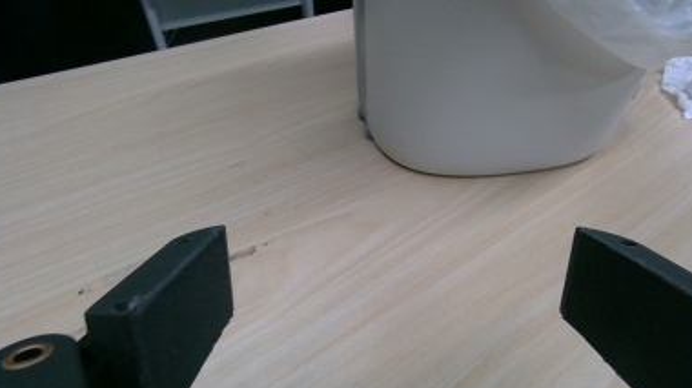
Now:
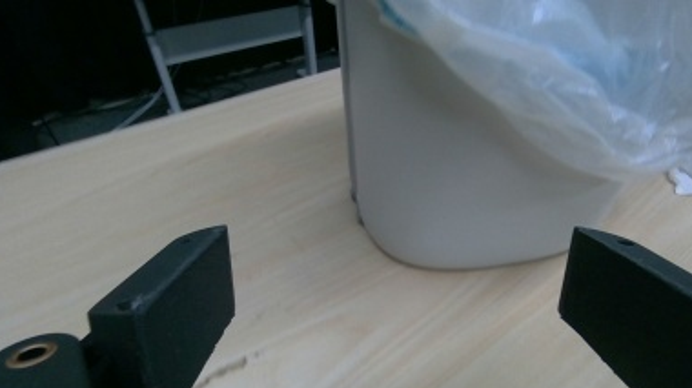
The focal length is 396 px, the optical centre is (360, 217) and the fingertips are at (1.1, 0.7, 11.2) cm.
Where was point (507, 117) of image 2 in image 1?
out of view
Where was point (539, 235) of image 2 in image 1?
[551, 142]
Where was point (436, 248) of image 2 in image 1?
[445, 155]
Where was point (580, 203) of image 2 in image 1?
[594, 102]
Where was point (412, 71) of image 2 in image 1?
out of view
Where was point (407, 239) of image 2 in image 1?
[416, 147]
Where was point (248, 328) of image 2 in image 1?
[256, 223]
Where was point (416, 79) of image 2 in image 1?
out of view
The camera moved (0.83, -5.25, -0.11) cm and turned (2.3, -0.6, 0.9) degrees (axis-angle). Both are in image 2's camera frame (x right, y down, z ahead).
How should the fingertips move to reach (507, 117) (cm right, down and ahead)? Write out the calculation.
Match in image 1: out of view, so can't triangulate
Depth by eye ≈ 16.7 cm
Right of the camera = (x − centre x) × depth / focal length = (507 − 360) × 16.7 / 396 = 6.2 cm
Down from the camera = (y − centre y) × depth / focal length = (117 − 217) × 16.7 / 396 = -4.2 cm
Offset = (right, down, depth) − fingertips = (6.2, -4.2, 16.7) − (1.1, 0.7, 11.2) = (5.1, -4.9, 5.5) cm
Is that point where the fingertips would close? no
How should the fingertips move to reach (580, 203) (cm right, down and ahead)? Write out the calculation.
Match in image 1: (594, 102)
Lens distortion: small
Corrected for the turn = (594, 102) rotated by (-2.3, 0.6, -0.9) degrees = (595, 115)
Parallax in y = 115 − 203 = -88 px
Pixels from centre = 115 − 217 = -102 px
Depth = (focal length × move down − pixels from centre × move ahead) / parallax = (396 × (-5.25) − (-102) × (-0.11)) / (-88) = (-2079 − 11.22) / (-88) = -2090.22 / (-88) = 23.8 cm
Right of the camera = (x − centre x) × depth / focal length = (580 − 360) × 23.8 / 396 = 13.2 cm
Down from the camera = (y − centre y) × depth / focal length = (203 − 217) × 23.8 / 396 = -0.8 cm
Offset = (right, down, depth) − fingertips = (13.2, -0.8, 23.8) − (1.1, 0.7, 11.2) = (12.1, -1.5, 12.6) cm
Is that point where the fingertips would close? no
